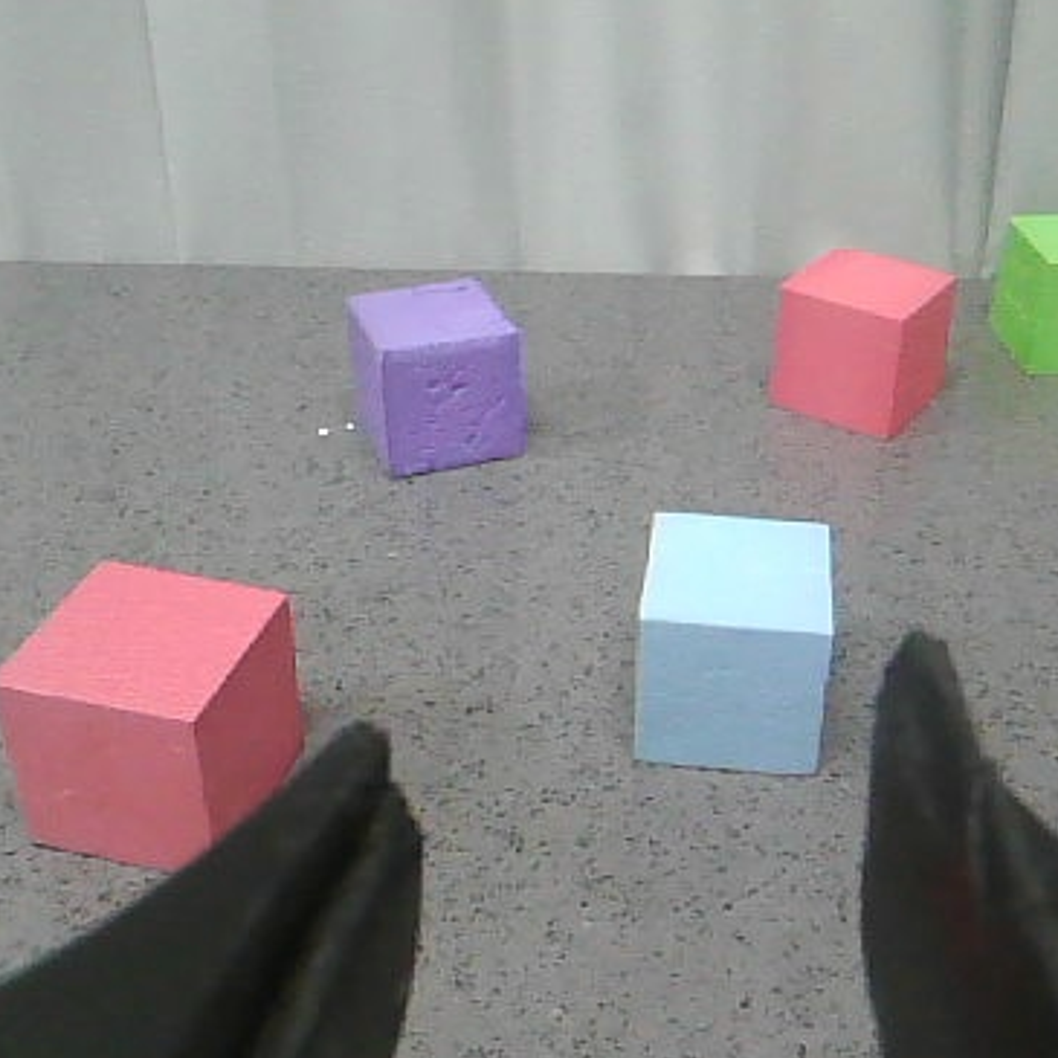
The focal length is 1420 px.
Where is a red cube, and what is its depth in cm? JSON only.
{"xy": [149, 705], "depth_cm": 38.2}
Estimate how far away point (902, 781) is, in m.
0.114
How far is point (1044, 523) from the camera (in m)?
0.586
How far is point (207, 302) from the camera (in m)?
0.739
